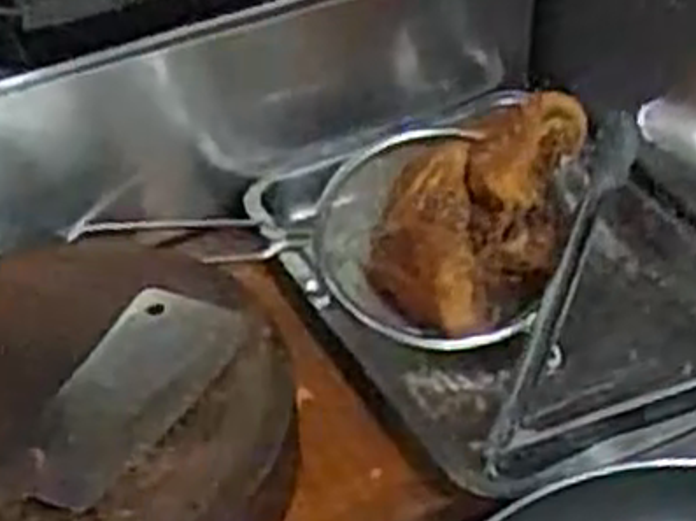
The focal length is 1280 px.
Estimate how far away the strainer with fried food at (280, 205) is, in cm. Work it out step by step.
Endpoints: (83, 236), (528, 97)
Real span ≈ 32.5 cm
Apparent span = √((528 − 83)² + (236 − 97)²) = 466 px
Distance from the camera = focal length × real span / apparent span = 1280 × 32.5 / 466 = 89.3 cm
